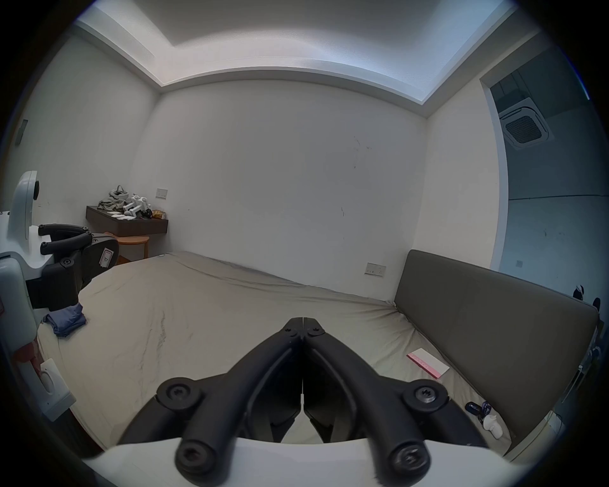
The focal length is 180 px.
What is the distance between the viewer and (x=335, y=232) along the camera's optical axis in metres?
1.412

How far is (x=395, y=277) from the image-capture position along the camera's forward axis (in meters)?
1.425

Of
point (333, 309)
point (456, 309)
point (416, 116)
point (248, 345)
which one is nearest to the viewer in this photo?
point (248, 345)

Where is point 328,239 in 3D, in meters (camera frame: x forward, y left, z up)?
(1.419, -0.189, 0.034)

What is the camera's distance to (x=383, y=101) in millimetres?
1267

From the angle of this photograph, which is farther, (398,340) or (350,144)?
(350,144)

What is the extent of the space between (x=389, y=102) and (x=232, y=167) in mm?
1614

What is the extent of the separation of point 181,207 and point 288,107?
53.65 inches

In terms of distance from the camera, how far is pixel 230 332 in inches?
24.99

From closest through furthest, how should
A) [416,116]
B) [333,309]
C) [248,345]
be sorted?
[248,345]
[333,309]
[416,116]

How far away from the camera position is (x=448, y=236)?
0.954m

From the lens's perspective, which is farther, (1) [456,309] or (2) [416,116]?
(2) [416,116]

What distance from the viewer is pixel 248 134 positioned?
1356 millimetres

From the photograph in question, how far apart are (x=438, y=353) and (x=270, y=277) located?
1273 mm

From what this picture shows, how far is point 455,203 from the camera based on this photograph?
2.983 ft

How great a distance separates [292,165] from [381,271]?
115.3 cm

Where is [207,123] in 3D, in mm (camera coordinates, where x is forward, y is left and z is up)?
(1349, 964, 1191)

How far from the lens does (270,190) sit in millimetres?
1399

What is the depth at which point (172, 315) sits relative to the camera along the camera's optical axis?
58.9cm

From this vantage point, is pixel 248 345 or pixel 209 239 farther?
pixel 209 239

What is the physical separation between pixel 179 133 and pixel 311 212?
1.670 metres

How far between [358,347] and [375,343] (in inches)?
4.67

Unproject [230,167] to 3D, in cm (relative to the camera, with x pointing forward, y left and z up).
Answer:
(139.1, 64.5, 66.3)
